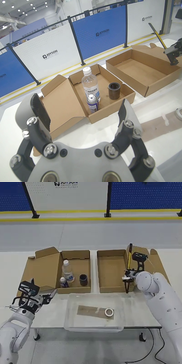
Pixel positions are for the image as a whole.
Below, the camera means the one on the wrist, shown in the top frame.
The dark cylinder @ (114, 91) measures 1.9 inches across.
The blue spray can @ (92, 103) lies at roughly 12.0 inches from the camera.
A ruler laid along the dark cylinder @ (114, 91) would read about 3.2 inches.
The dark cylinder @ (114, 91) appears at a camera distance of 13.8 inches.
